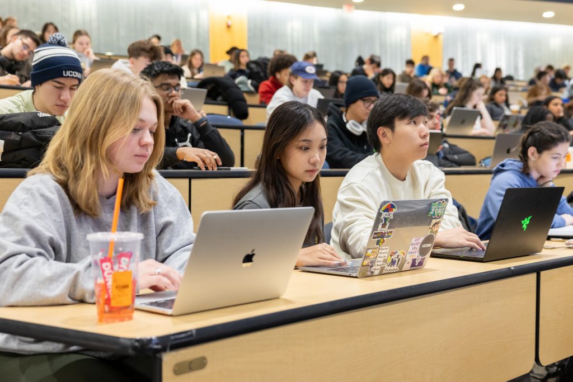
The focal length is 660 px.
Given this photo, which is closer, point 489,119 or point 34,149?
point 34,149

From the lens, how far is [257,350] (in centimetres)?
120

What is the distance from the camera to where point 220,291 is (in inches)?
48.6

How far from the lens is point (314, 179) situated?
7.09 ft

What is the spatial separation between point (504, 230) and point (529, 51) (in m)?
15.6

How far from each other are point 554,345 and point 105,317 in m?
1.42

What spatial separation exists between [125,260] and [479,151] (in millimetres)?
4747

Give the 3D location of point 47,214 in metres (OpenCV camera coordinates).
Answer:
(-0.50, 0.05, 1.40)

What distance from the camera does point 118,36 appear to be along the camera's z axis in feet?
40.3

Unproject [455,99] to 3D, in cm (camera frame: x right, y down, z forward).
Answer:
(173, -94, 682)

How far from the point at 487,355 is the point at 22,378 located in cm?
113

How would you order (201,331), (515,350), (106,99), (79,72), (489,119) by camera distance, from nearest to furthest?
(201,331) → (106,99) → (515,350) → (79,72) → (489,119)

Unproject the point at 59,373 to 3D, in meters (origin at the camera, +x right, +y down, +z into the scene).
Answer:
(-0.42, 0.34, 1.23)

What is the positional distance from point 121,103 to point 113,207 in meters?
0.25

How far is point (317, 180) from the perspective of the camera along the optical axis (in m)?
2.17

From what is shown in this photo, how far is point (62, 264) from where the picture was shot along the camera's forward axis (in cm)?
131

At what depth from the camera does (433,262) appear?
1917mm

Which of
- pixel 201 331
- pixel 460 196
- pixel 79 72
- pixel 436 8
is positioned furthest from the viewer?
pixel 436 8

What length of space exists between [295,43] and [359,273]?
42.2 feet

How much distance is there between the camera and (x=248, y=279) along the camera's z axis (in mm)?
1281

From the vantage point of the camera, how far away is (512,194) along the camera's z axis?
184 centimetres

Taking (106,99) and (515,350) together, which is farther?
(515,350)

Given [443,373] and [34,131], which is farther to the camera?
[34,131]
